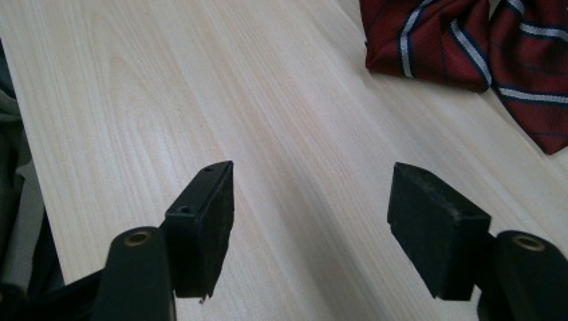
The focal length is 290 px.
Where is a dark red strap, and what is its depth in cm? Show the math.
Location: (413, 51)
Opposite edges: (367, 46), (488, 46)
Span in pixels = 488 - 367 = 121 px
True span ≈ 6.1 cm
Distance from the camera = focal length × true span / span in pixels = 290 × 6.1 / 121 = 14.6 cm
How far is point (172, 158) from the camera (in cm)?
16.8
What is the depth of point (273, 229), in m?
0.152
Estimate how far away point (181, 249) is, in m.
0.069
